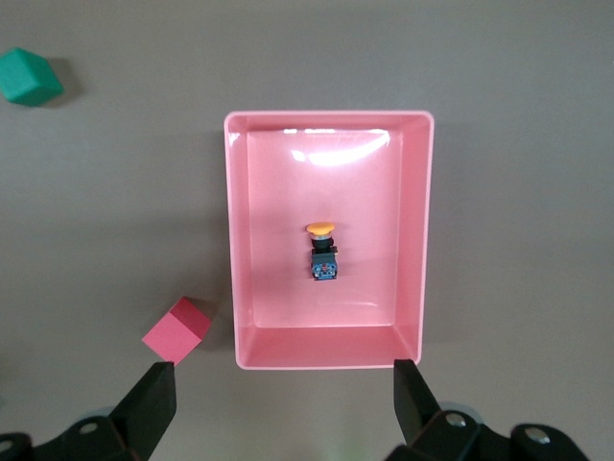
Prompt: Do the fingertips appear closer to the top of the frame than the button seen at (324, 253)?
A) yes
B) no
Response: B

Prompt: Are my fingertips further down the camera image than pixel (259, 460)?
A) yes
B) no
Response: B

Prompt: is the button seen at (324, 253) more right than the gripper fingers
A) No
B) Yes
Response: B

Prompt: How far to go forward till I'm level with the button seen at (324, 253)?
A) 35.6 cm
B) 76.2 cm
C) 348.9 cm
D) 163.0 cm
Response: A

